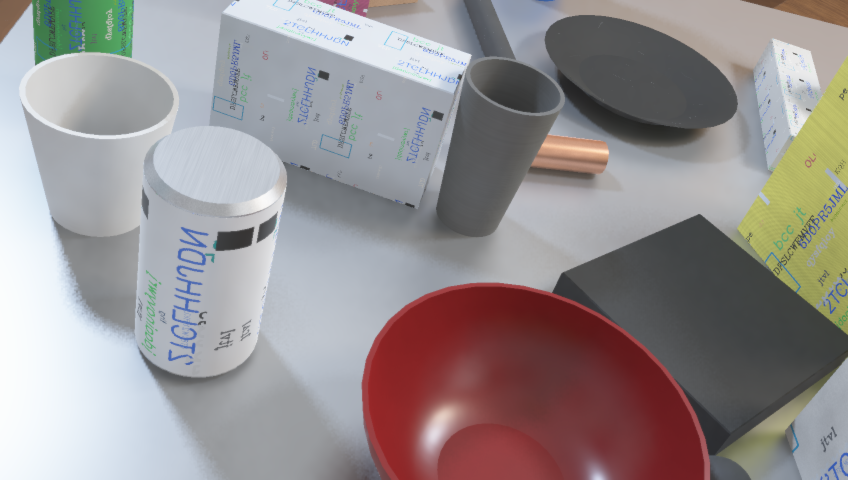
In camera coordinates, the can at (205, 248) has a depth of 40.4 centimetres.
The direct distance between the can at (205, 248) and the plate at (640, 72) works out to 57.6 centimetres.
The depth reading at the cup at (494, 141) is 55.4 centimetres.
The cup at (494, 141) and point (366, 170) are 10.3 centimetres apart.
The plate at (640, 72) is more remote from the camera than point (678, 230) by 22.0 centimetres.
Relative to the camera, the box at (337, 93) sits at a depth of 57.9 centimetres.
